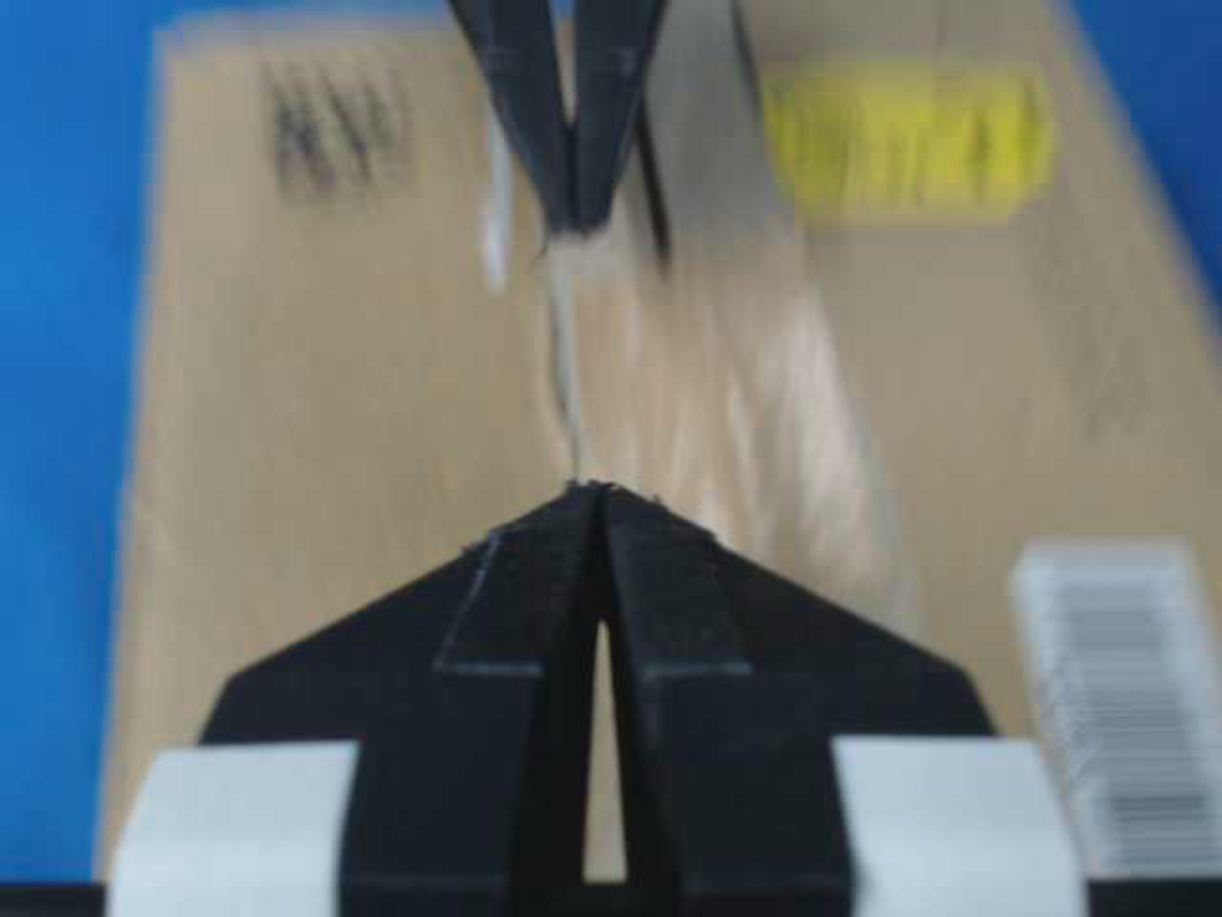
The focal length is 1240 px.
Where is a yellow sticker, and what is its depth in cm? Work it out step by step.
Pixel: (892, 138)
Opposite edges: (770, 141), (1053, 139)
Span in the image = √((1053 − 770)² + (141 − 139)²) = 283 px
True span ≈ 6.4 cm
Depth = focal length × true span ÷ span in the image = 1240 × 6.4 ÷ 283 = 28.0 cm
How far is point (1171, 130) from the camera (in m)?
0.42
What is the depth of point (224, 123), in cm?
27.9
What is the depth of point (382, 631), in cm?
10.8
